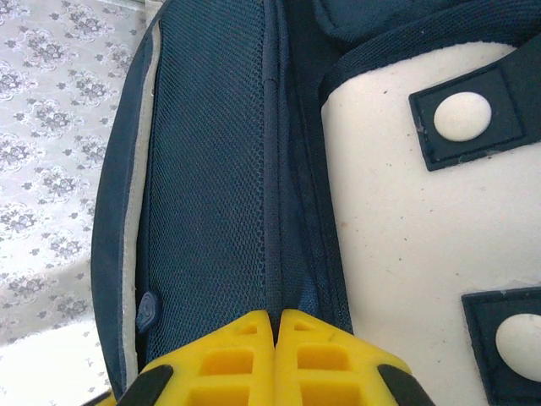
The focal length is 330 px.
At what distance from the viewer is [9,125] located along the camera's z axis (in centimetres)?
53.6

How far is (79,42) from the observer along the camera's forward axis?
0.58 meters

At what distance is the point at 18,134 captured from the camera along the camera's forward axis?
544mm

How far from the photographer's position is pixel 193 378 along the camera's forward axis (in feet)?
0.20

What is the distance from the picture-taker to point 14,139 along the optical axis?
0.54 meters

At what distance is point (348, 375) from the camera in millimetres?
61

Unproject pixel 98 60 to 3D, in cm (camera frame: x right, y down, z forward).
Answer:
(-32.0, -26.4, 60.4)

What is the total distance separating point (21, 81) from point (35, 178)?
161mm

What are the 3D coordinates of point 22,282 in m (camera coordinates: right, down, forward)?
(-0.430, 0.136, 0.563)

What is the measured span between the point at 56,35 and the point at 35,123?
0.16 metres

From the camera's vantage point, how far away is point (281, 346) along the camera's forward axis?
7.1 cm

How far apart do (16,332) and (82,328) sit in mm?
101

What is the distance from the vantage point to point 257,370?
62 mm

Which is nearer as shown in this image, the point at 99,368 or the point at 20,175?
the point at 20,175

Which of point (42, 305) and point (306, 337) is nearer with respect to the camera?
point (306, 337)

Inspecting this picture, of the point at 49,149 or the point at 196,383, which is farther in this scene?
the point at 49,149

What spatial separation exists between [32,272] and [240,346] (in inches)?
25.71
